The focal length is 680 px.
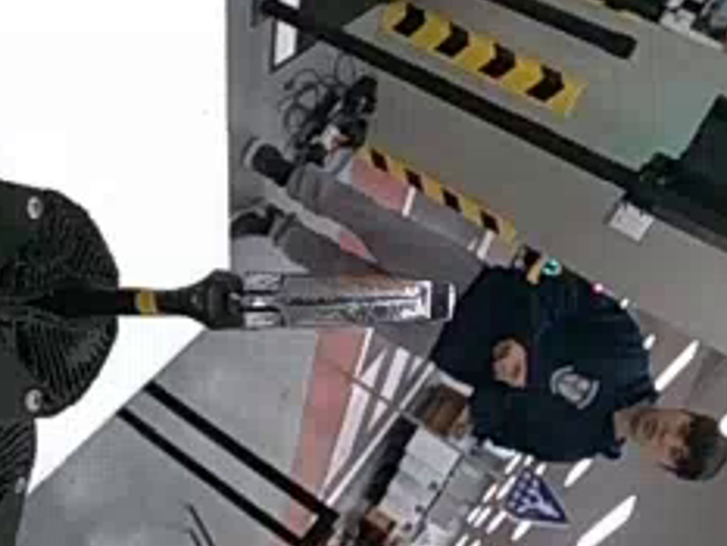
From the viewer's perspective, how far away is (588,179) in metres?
2.562

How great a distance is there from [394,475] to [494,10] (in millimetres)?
5604

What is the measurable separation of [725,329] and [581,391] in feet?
2.781

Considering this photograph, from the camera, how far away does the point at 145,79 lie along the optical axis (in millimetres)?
538

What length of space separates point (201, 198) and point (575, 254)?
7.390ft

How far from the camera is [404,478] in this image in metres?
7.158

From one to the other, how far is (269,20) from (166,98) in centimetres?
154.6

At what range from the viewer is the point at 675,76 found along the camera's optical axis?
8.426ft

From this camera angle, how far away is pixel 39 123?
46.5 cm

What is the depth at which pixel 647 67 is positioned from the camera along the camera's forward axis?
257.5cm

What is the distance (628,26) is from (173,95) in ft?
8.220

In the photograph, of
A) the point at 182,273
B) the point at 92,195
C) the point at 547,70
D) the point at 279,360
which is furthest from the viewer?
the point at 279,360

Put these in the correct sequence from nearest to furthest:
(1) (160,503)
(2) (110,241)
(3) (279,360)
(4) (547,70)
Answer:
(2) (110,241) < (4) (547,70) < (1) (160,503) < (3) (279,360)

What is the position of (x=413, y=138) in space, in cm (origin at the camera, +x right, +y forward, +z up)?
(20.4, 287.2, 55.8)

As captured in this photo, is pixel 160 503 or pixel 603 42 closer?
pixel 603 42

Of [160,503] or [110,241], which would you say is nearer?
[110,241]

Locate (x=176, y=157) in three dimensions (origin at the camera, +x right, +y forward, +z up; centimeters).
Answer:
(-17.6, 62.9, 10.8)

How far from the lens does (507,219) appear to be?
110.95 inches

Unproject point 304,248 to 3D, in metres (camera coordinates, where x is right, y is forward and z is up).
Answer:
(-0.220, 2.475, 0.089)

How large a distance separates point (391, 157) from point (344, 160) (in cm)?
20.6

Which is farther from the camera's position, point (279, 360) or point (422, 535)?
point (422, 535)

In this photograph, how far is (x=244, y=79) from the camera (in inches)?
80.47

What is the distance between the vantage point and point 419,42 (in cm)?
261.8
